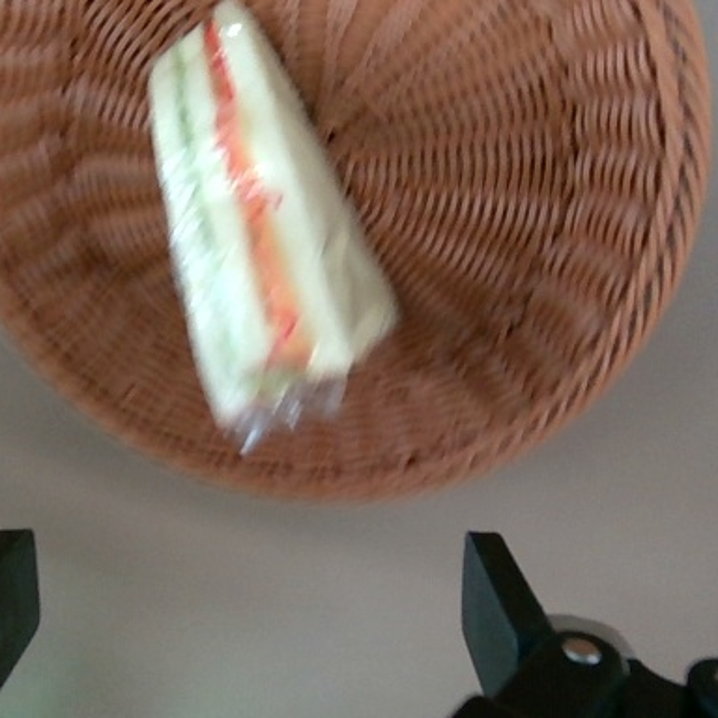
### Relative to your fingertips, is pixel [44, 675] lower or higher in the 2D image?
lower

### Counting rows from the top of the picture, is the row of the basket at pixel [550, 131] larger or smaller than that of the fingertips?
smaller

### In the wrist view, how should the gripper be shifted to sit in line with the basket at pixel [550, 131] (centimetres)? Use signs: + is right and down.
10.9, -10.1

